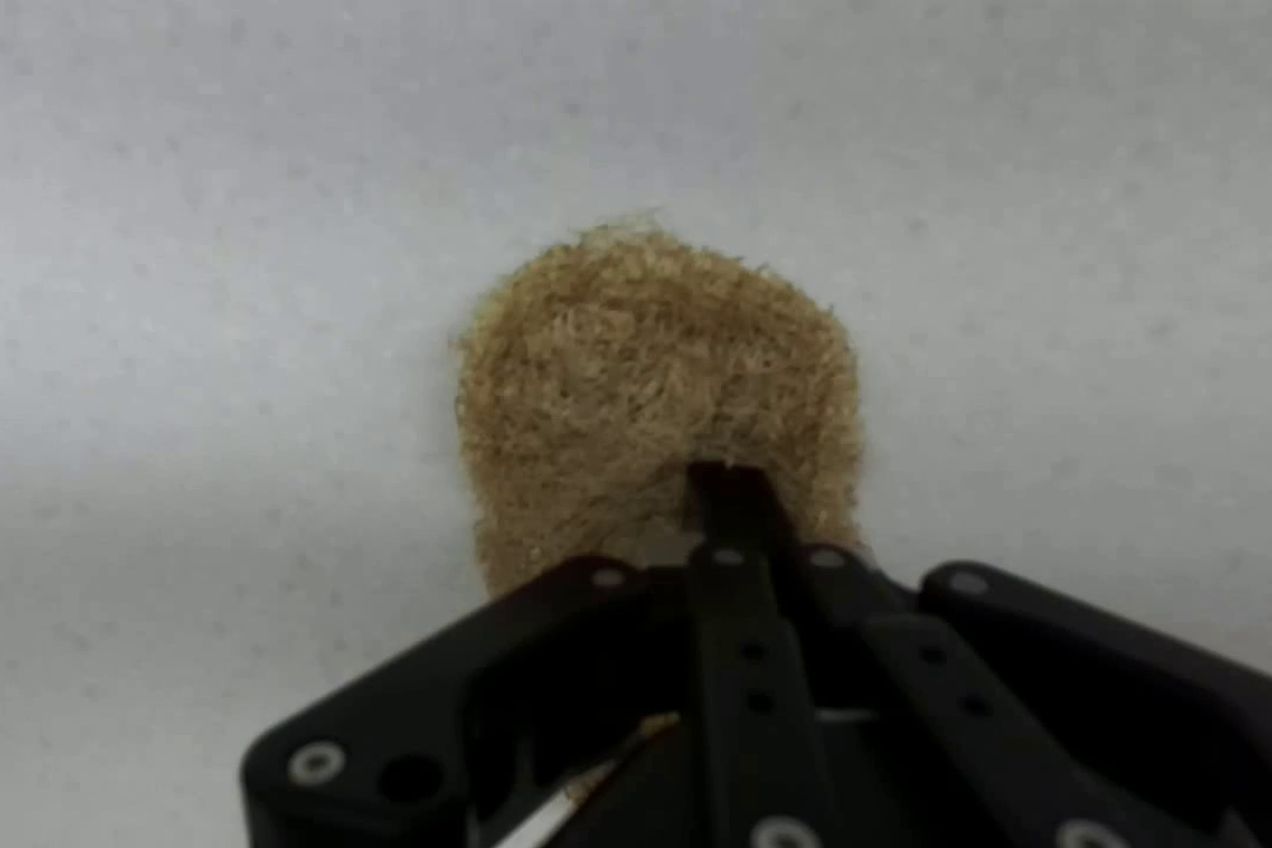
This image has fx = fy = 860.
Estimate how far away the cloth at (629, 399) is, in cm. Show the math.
True size ≈ 7.9 cm
Edges: (457, 421), (857, 371)
Size in pixels = √((857 − 457)² + (421 − 371)²) = 403 px
Depth = focal length × true size / size in pixels = 860 × 7.9 / 403 = 16.9 cm
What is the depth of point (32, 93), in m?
0.171
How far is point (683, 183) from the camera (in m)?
0.161
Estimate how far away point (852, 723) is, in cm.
9.6
